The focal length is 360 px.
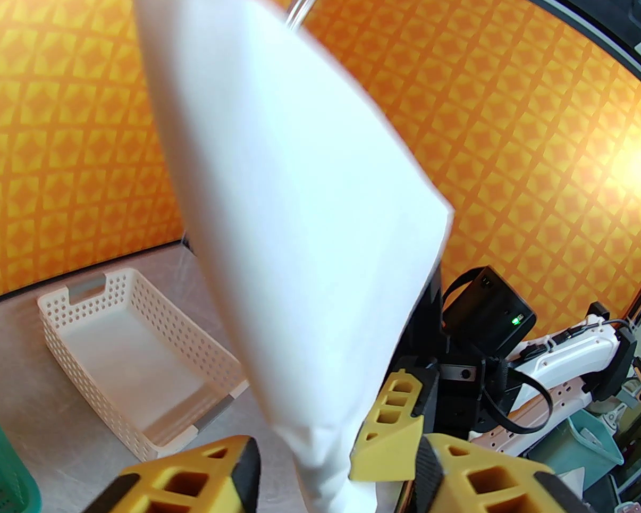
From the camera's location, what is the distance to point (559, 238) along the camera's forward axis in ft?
1.919

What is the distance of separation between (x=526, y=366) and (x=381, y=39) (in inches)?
26.52

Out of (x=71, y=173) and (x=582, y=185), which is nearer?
(x=71, y=173)

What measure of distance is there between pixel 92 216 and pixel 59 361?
0.984 ft

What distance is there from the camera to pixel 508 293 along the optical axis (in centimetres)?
23.6

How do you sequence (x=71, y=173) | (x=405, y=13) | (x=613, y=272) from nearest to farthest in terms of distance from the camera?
(x=71, y=173) < (x=613, y=272) < (x=405, y=13)

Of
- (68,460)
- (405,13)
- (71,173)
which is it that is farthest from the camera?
(405,13)

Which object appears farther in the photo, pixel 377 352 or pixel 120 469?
pixel 120 469

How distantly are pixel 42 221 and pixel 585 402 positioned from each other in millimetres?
873

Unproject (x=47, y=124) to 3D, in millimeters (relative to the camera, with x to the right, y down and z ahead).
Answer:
(-415, -205, 381)

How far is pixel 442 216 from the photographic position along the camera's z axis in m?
0.116

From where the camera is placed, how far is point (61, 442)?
0.990 ft

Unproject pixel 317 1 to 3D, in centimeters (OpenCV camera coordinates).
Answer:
(-1.2, -60.4, 67.4)

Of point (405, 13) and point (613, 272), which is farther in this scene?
point (405, 13)

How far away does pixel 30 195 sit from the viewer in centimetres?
41.3

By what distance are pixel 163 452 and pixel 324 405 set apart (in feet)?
1.103

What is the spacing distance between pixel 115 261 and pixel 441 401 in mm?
714

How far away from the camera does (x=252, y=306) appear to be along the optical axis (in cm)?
6.9

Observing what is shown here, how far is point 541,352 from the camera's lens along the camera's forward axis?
0.303 m

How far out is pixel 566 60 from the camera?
49.7 centimetres

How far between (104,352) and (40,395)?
144 mm

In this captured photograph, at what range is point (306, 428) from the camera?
0.083 m

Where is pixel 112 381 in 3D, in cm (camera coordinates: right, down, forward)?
(-30.6, 18.0, 43.0)
